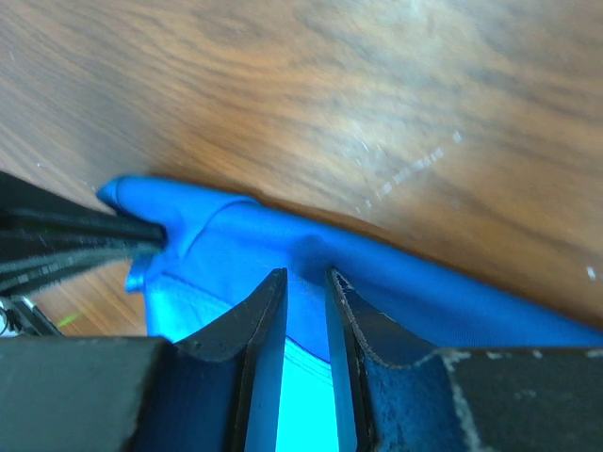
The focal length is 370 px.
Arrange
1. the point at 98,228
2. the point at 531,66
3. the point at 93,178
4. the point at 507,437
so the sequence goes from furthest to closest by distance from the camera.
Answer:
the point at 93,178 → the point at 98,228 → the point at 531,66 → the point at 507,437

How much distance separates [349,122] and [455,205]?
45 mm

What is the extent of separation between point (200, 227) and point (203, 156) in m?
0.035

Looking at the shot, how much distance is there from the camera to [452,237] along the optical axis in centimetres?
12.0

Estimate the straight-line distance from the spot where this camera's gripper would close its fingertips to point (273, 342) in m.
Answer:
0.046

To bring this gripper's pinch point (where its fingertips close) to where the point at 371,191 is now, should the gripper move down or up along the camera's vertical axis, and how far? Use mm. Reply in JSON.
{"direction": "up", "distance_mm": 32}

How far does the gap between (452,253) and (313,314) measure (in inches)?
2.78

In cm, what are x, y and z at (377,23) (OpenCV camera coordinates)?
(2.0, -6.2, 11.0)

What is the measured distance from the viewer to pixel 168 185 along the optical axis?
0.616ft

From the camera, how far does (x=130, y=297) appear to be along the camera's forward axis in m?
0.274

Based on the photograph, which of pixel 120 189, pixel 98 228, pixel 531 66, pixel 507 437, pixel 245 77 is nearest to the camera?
pixel 507 437

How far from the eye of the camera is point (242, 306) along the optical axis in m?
0.102

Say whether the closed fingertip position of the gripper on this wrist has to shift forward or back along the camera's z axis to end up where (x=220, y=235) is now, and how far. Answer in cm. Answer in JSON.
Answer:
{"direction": "forward", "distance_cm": 3.1}

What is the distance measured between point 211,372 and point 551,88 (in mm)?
101

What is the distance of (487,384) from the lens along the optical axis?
31mm

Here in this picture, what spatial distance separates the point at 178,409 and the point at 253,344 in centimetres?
3.4

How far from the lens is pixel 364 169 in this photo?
0.423 feet

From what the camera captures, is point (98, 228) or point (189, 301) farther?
point (189, 301)

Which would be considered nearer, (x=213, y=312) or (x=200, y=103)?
(x=200, y=103)

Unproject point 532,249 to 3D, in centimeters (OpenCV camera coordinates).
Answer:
(6.5, 0.5, 10.7)

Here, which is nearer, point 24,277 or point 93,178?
point 24,277

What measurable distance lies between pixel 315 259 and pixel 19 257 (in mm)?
122

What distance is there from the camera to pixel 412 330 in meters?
0.137

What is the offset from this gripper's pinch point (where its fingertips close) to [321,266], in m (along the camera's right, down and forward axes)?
(0.007, -0.004, 0.001)

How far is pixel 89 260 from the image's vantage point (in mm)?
191

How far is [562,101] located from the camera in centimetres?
9.1

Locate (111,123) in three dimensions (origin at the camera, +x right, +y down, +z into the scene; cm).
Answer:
(-11.2, -6.1, 20.8)
